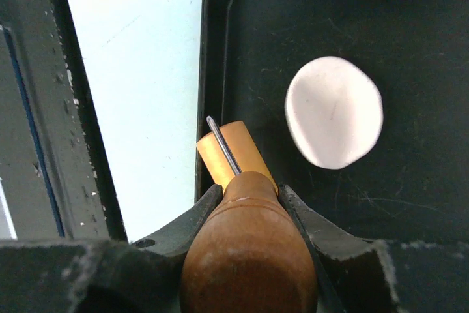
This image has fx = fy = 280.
- Which way must the camera pan, left or right, for the white dough to leave the frame without ever passing the middle?
- Left
- To set a sponge in the opposite half of the image from the white dough, should the robot put it in the right or left half?
- Left
